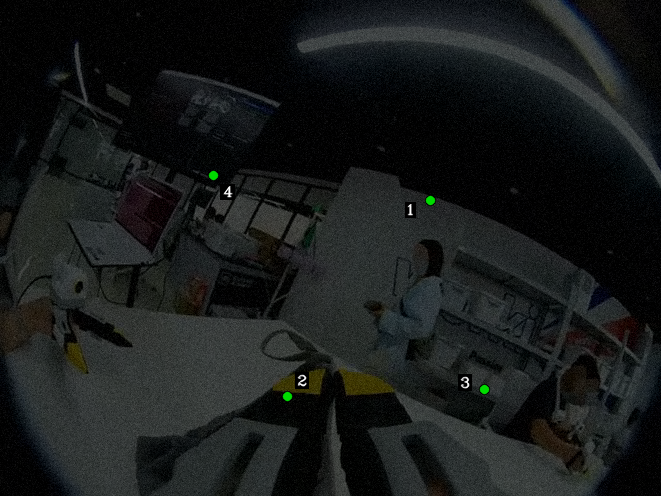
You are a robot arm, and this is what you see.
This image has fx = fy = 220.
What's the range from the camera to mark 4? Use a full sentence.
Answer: In this image, the depth of mark 4 is roughly 0.56 m.
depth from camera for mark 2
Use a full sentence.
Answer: From where the picture was taken, mark 2 is about 0.08 m away.
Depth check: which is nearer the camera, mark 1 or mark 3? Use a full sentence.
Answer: When mark 1 and mark 3 are compared by distance to the camera, the closer is mark 3.
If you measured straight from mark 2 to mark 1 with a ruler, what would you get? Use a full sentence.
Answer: A string stretched from mark 2 to mark 1 would measure 3.03 m.
